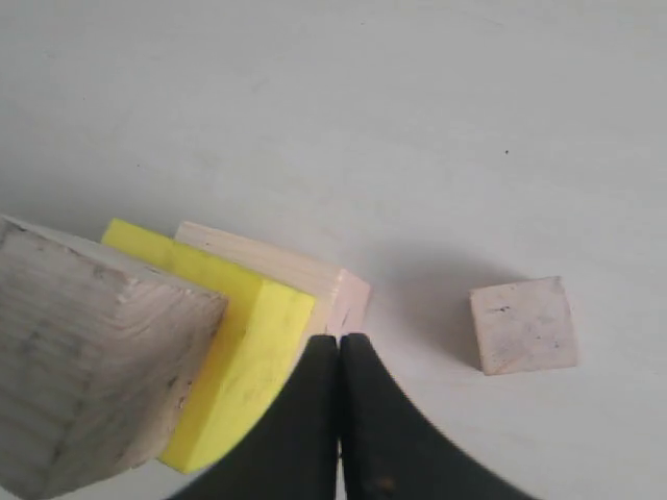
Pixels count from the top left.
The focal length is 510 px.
For this image, determine the depth of the point at x=304, y=140.
1. 0.317 m
2. 0.512 m
-> 1
What distance is the point at x=568, y=436 from the camera at?
1. 0.514 m
2. 0.248 m
3. 0.357 m
-> 2
Give the depth of the point at x=551, y=136 relative to the camera.
1. 0.128 m
2. 0.027 m
3. 0.280 m
4. 0.058 m
-> 3
Tell me the distance between the point at x=304, y=140 and the point at x=523, y=232.
1. 0.038 m
2. 0.138 m
3. 0.265 m
4. 0.072 m
-> 2
Estimate the camera's range to the point at x=180, y=291.
1. 0.241 m
2. 0.126 m
-> 2
Where along the depth axis is the point at x=307, y=195, counting from the camera?
1. 0.442 m
2. 0.309 m
-> 2
what is distance of the point at x=590, y=141 to the camera
1. 0.275 m
2. 0.393 m
3. 0.562 m
4. 0.192 m
-> 1
